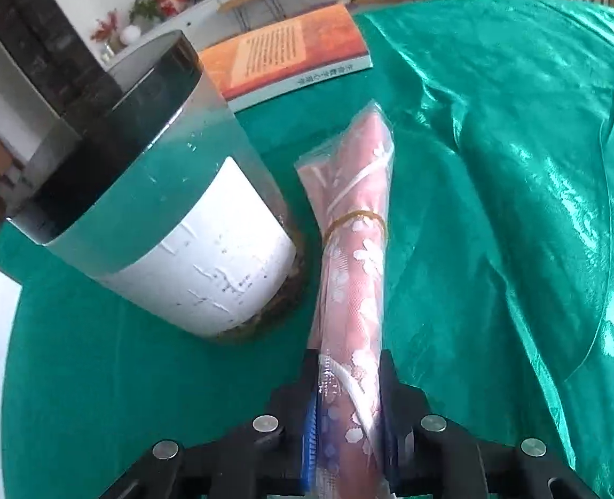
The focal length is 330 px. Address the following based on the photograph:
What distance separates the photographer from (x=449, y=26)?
0.833ft

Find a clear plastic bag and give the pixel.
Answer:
[356, 264]

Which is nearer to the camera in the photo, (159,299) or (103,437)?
(159,299)

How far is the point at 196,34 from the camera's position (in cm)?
208.3

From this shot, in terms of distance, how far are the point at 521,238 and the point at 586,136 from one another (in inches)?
3.98

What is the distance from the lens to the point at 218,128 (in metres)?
0.09

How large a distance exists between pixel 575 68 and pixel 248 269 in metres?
0.29

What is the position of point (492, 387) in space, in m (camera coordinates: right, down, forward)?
(0.068, 0.051, 0.100)

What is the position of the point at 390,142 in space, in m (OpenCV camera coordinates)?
(0.040, -0.053, 0.152)

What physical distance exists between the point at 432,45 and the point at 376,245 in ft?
0.76

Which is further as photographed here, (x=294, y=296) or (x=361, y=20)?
(x=361, y=20)

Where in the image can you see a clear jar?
(178,221)

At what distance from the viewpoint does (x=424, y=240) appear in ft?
0.47

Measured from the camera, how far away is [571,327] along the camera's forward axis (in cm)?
9.6

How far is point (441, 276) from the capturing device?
0.430 feet

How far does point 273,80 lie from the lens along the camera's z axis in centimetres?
24.6

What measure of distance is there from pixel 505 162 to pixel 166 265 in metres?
0.16

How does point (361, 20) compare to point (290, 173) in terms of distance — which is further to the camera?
point (361, 20)

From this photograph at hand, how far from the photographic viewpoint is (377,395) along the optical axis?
9.0 cm
